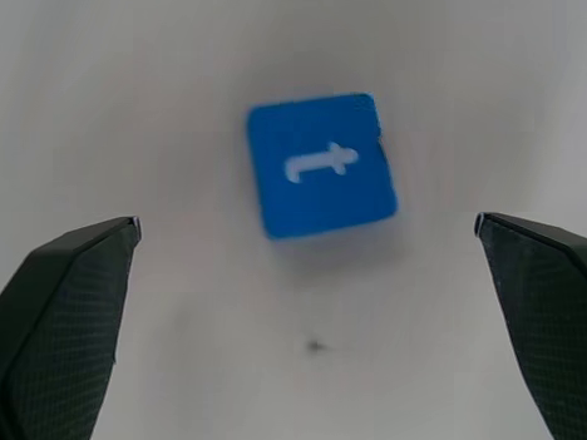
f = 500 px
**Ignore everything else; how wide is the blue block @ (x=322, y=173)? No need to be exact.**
Around 3cm across.

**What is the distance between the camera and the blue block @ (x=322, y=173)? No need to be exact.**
I'd estimate 12cm.

